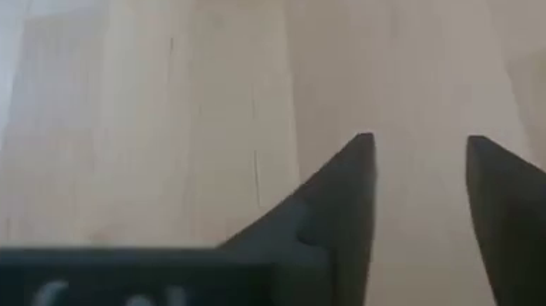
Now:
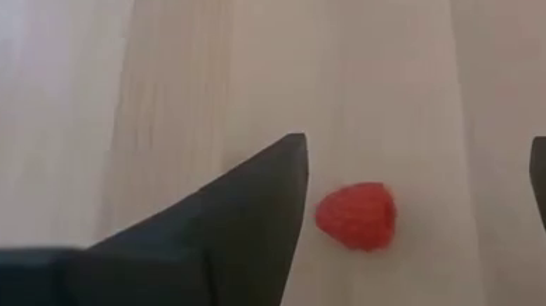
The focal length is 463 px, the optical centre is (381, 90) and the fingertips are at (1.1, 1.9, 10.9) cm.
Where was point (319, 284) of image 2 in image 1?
out of view
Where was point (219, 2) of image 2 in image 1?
[85, 88]
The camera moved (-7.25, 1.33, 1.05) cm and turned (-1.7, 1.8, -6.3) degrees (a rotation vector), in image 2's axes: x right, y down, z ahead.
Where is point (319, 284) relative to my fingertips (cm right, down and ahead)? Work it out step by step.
Match in image 1: out of view, so can't triangulate
Depth by eye: about 15.8 cm
Right of the camera = (x - centre x) * depth / focal length = (319 - 381) * 15.8 / 463 = -2.1 cm
Down from the camera = (y - centre y) * depth / focal length = (284 - 90) * 15.8 / 463 = 6.6 cm
Offset = (right, down, depth) - fingertips = (-2.1, 6.6, 15.8) - (1.1, 1.9, 10.9) = (-3.2, 4.7, 4.9) cm
Between the fingers? no
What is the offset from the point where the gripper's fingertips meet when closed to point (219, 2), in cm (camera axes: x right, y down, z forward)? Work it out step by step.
Match in image 1: (85, 88)
Lens distortion: small
Corrected for the turn = (85, 88) rotated by (1.7, -1.8, 6.3) degrees = (66, 40)
Shift in x = 66 - 219 = -153 px
Pixels from centre = 66 - 381 = -315 px
Depth = (focal length * move right - pixels from centre * move ahead) / shift = (463 * (-7.25) - (-315) * 1.05) / (-153) = (-3356.75 - (-330.75)) / (-153) = -3026 / (-153) = 19.8 cm
Right of the camera = (x - centre x) * depth / focal length = (219 - 381) * 19.8 / 463 = -6.9 cm
Down from the camera = (y - centre y) * depth / focal length = (2 - 90) * 19.8 / 463 = -3.8 cm
Offset = (right, down, depth) - fingertips = (-6.9, -3.8, 19.8) - (1.1, 1.9, 10.9) = (-8.0, -5.7, 8.9) cm
Between the fingers? no
